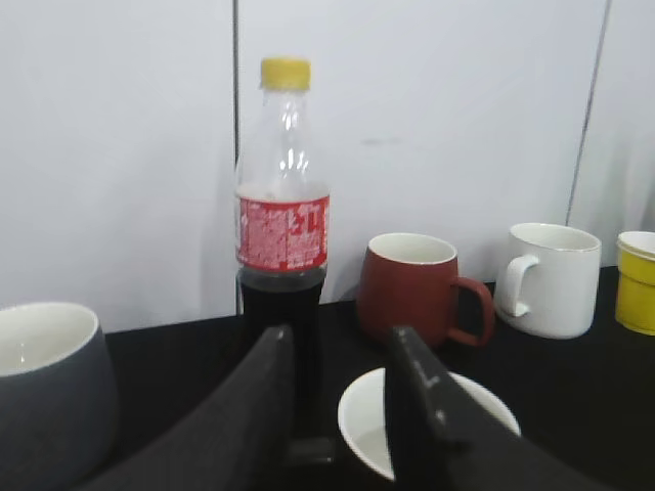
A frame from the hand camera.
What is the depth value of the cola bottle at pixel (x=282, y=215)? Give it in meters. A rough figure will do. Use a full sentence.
Looking through the camera, the cola bottle at pixel (x=282, y=215) is about 0.30 m away.
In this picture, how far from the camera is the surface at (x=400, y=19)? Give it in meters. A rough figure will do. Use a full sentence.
From the lens, the surface at (x=400, y=19) is about 0.46 m away.
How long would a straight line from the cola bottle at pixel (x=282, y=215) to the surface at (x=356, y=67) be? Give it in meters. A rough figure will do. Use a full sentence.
The estimated distance from the surface at (x=356, y=67) to the cola bottle at pixel (x=282, y=215) is 0.22 m.
